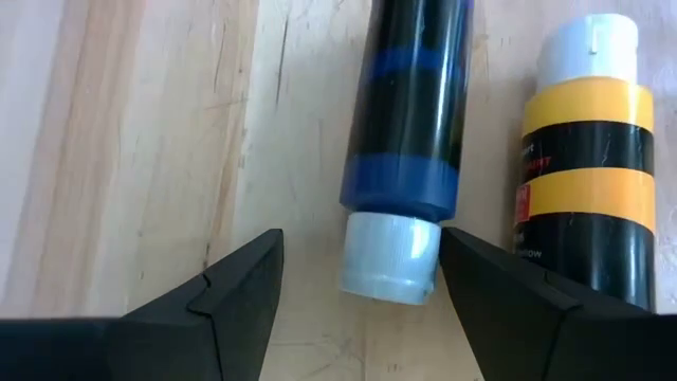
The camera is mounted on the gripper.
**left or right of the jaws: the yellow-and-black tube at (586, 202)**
Going by the photo, right.

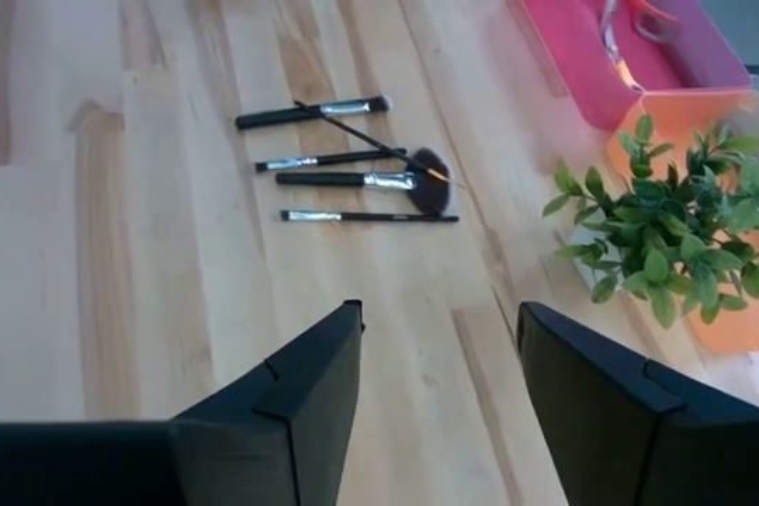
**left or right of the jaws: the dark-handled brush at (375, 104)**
Going by the photo, left.

